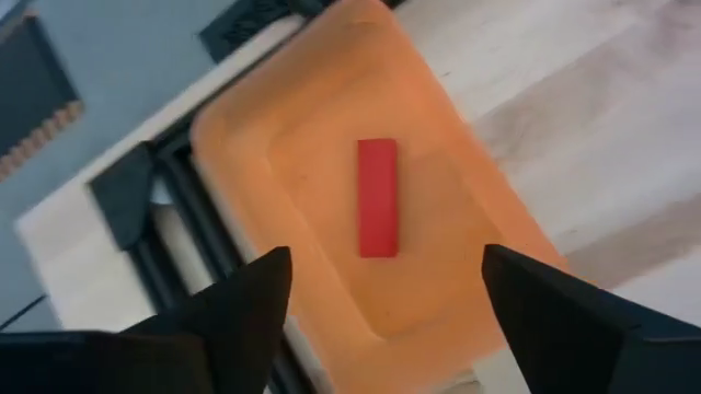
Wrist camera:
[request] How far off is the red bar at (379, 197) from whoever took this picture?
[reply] 22.9 centimeters
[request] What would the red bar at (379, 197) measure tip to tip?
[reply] 7.6 centimeters
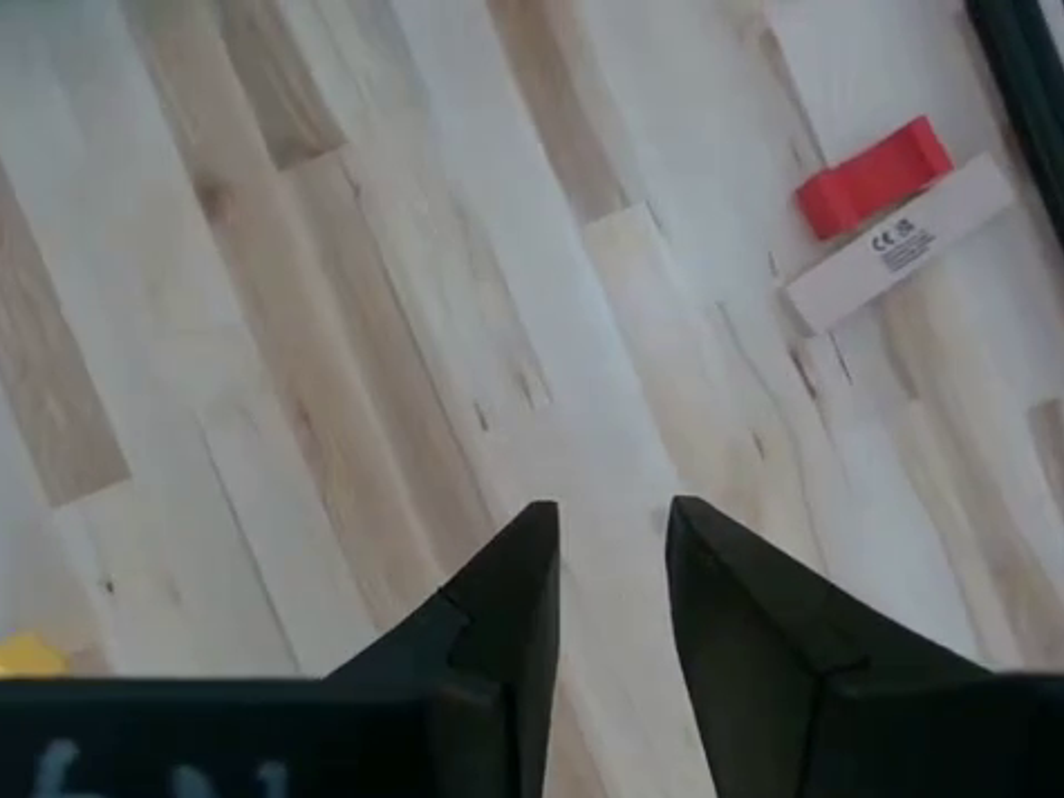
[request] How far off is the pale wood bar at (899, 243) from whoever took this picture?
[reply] 36.2 centimeters
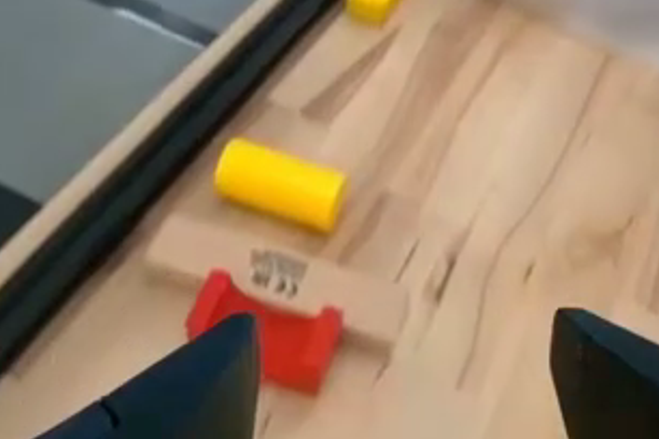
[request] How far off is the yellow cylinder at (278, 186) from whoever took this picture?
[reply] 34.1 centimeters
